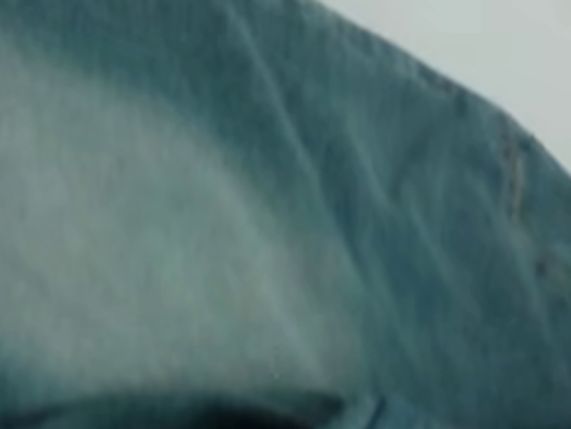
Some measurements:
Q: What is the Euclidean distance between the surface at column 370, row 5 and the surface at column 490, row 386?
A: Somewhere around 0.153 meters.
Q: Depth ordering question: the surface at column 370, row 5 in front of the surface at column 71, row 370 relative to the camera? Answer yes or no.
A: No
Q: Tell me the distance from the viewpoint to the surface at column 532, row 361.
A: Depth: 0.456 meters.
